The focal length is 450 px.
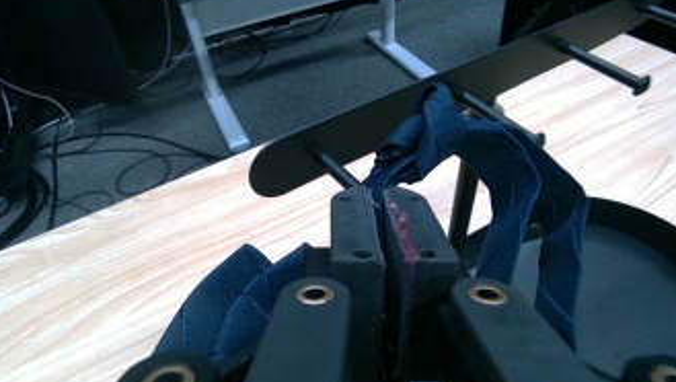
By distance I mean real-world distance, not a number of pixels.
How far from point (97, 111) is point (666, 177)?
5.954 ft

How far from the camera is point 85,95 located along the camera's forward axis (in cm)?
157.1

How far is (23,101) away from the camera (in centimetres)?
157.4

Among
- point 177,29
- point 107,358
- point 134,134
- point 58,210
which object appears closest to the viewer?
point 107,358

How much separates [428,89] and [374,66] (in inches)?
66.84

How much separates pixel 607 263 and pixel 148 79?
1.817 m

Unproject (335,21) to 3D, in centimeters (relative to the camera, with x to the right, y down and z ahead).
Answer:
(-1.1, -78.7, 208.6)

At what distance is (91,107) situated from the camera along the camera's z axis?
171.2cm

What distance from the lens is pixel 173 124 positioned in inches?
63.52

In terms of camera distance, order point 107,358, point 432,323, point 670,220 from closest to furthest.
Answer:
point 432,323 → point 107,358 → point 670,220

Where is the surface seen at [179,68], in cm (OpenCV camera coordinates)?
(-67.2, -51.9, 188.9)

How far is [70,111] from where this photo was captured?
1685mm

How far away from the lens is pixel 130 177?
1.429 m

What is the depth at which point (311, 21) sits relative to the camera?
210.3cm

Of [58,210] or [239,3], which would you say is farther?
[239,3]

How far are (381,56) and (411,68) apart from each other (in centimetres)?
17.2

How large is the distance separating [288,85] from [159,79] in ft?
1.839

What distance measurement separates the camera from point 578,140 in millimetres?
430

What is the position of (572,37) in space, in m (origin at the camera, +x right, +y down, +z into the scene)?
(0.108, -0.071, 0.208)

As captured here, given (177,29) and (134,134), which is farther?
(177,29)

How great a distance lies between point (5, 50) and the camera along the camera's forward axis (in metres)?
1.537

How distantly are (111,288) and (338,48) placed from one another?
1.714 m

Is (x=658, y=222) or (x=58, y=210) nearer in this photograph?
(x=658, y=222)
